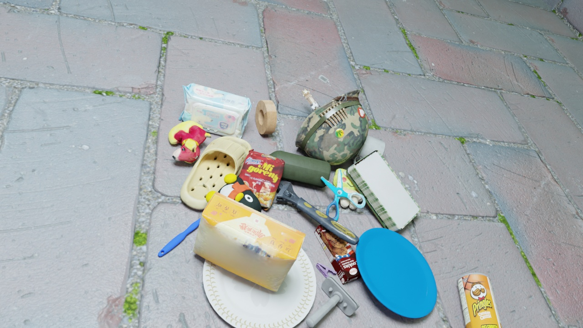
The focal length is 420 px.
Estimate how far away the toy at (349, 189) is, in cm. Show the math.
Edges: (340, 168), (354, 210)
True span ≈ 11.6 cm
Span in the image = √((354 − 340)² + (210 − 168)²) = 44 px
Depth = focal length × true span / span in the image = 420 × 11.6 / 44 = 110.7 cm
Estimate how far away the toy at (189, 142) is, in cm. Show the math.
Edges: (189, 120), (189, 163)
True span ≈ 10.7 cm
Span in the image = 163 − 120 = 43 px
Depth = focal length × true span / span in the image = 420 × 10.7 / 43 = 104.5 cm
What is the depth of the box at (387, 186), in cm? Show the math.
Edges: (360, 159), (406, 225)
True span ≈ 21.0 cm
Span in the image = √((406 − 360)² + (225 − 159)²) = 80 px
Depth = focal length × true span / span in the image = 420 × 21.0 / 80 = 110.2 cm
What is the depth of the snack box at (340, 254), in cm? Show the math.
Edges: (320, 225), (350, 281)
True span ≈ 14.9 cm
Span in the image = √((350 − 320)² + (281 − 225)²) = 64 px
Depth = focal length × true span / span in the image = 420 × 14.9 / 64 = 97.8 cm
